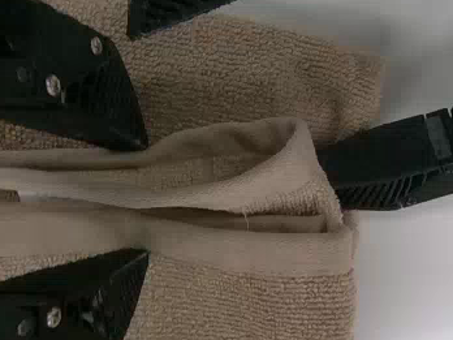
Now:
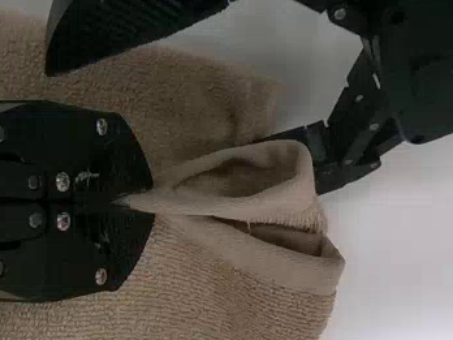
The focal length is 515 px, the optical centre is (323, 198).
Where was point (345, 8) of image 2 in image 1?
out of view
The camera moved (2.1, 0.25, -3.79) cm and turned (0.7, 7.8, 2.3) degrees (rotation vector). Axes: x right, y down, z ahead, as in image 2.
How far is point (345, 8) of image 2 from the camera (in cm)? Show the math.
In image 1: out of view, so can't triangulate
Depth ≈ 16.4 cm
